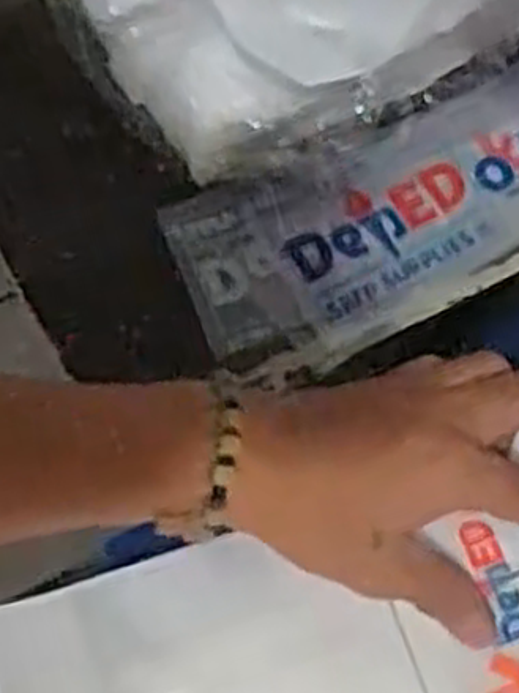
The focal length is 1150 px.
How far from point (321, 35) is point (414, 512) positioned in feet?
0.846

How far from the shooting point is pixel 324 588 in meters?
0.472

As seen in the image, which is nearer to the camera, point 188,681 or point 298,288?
point 188,681

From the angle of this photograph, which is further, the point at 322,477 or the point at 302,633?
the point at 302,633

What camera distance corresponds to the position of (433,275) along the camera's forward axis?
684mm

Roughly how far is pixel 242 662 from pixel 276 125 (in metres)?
0.334

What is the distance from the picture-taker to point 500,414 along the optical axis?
17.85 inches

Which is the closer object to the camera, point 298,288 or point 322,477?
point 322,477

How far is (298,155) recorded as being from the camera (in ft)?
2.257

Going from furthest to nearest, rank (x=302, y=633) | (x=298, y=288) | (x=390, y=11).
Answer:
(x=298, y=288) → (x=390, y=11) → (x=302, y=633)

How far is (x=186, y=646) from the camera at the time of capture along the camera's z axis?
0.465m

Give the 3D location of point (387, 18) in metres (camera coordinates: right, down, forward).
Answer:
(0.063, -0.162, 0.564)

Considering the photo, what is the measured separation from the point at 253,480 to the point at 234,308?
0.281 meters

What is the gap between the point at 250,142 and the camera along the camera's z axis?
27.05 inches

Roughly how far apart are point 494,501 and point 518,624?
2.49 inches

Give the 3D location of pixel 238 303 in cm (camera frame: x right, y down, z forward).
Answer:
(-1.2, -2.5, 68.5)

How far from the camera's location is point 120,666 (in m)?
0.456

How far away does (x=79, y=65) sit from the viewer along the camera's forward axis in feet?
2.478

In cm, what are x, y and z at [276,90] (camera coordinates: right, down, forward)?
(1.0, -14.9, 67.1)

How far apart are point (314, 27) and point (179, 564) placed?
0.879 ft

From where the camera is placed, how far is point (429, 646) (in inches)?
18.19

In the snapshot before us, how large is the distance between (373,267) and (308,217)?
53 millimetres

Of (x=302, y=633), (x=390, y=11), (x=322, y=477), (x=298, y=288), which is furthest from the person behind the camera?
(x=298, y=288)
